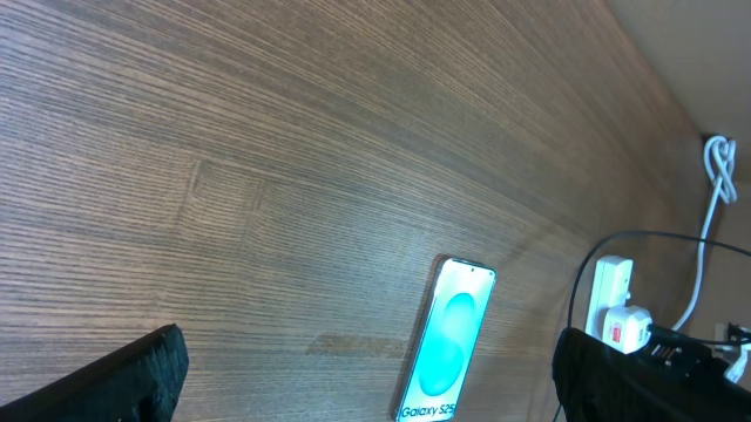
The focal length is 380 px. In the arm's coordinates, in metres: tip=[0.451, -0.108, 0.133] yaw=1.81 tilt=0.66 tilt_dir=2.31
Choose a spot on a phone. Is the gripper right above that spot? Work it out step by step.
Phone: at (465, 279)
Spot straight below the gripper: (227, 236)
Error right in the picture ~ 0.189 m
Error up in the picture ~ -0.058 m
Picture right, in the arm's axes = (cos(yaw), sin(yaw)) = (cos(1.81), sin(1.81)) = (-0.237, 0.972)
Picture up, in the arm's axes = (-sin(yaw), cos(yaw)) = (-0.972, -0.237)
Move = error right * picture right + error up * picture up = 0.189 * (-0.237, 0.972) + (-0.058) * (-0.972, -0.237) = (0.012, 0.197) m
Target = tip + move = (0.451, -0.108) + (0.012, 0.197) = (0.463, 0.089) m
Length of the move = sqrt(0.012**2 + 0.197**2) = 0.197 m
Lined up (within 0.02 m)? 0.197 >= 0.02, so no
